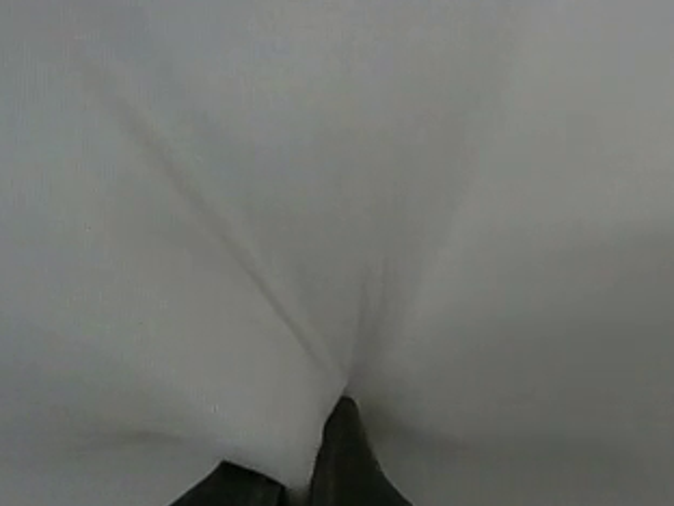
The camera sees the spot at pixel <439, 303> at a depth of 170 millimeters.
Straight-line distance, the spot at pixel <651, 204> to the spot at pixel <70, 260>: 117 millimeters.
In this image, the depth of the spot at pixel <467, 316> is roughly 170 millimeters.
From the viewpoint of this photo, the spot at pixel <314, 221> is 174 millimeters away.
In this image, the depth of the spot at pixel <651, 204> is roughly 168 millimeters.
